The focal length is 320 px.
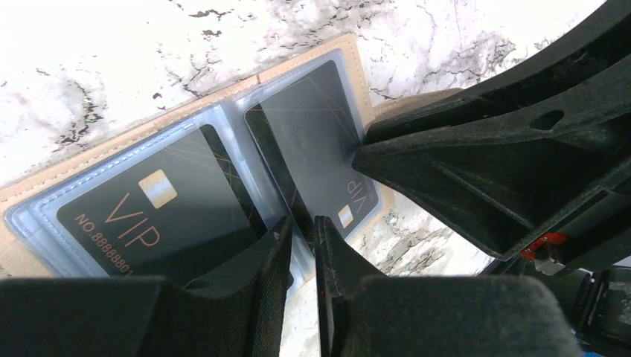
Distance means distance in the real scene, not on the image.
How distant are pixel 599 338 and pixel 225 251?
0.35 meters

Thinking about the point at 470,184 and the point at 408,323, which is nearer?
the point at 408,323

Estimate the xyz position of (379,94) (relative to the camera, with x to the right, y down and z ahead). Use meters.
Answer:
(0.034, -0.049, 0.181)

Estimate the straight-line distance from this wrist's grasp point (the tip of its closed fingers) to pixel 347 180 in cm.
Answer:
3.7

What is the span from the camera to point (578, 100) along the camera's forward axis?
10.0cm

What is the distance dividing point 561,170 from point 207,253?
0.14 metres

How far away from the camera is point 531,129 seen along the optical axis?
0.11 m

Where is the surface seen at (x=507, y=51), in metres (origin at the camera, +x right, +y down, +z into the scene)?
(0.159, -0.110, 0.268)

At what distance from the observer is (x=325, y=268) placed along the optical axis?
3.35 inches

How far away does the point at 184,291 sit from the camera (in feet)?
0.12

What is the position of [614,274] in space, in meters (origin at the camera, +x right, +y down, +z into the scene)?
(0.281, 0.087, 0.304)

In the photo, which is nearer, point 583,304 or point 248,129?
point 248,129

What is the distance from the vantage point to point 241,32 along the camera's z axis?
0.411 feet

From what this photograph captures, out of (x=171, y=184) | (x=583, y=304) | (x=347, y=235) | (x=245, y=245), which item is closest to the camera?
(x=171, y=184)

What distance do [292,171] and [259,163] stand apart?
0.02 meters

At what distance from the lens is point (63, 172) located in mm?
98

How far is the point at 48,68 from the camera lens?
0.09 m

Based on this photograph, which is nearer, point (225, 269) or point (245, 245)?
point (225, 269)

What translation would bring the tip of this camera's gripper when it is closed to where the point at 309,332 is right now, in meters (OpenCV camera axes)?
(0.002, 0.067, 0.032)

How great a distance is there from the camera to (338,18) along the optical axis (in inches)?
6.02

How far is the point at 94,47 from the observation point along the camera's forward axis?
98 millimetres

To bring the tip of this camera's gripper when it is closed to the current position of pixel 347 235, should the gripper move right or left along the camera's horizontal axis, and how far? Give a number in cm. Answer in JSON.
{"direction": "right", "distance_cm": 2.3}

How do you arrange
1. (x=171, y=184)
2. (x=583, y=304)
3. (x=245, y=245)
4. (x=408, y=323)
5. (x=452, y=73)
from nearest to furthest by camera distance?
(x=408, y=323) → (x=171, y=184) → (x=245, y=245) → (x=452, y=73) → (x=583, y=304)

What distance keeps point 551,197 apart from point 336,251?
0.09 m

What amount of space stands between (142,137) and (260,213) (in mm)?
56

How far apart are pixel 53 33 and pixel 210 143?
0.177 ft

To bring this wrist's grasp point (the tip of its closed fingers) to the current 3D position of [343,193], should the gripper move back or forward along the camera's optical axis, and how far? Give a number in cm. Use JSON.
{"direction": "forward", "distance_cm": 2.2}
